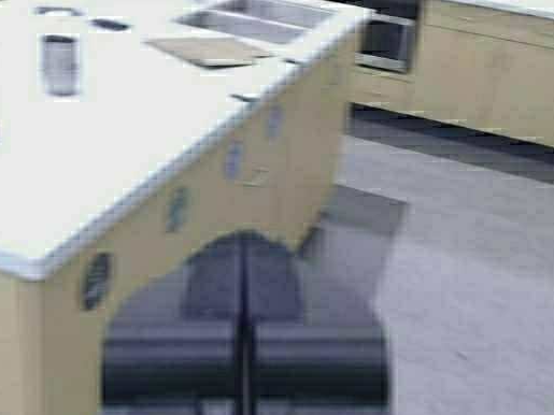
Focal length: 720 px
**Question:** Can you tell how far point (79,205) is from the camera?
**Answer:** 37 inches

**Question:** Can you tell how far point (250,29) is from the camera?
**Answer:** 87 inches

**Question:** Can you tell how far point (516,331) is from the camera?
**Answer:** 93 inches

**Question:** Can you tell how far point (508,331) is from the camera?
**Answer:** 93 inches

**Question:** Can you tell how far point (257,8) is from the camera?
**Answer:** 100 inches

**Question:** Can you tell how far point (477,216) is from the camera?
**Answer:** 123 inches

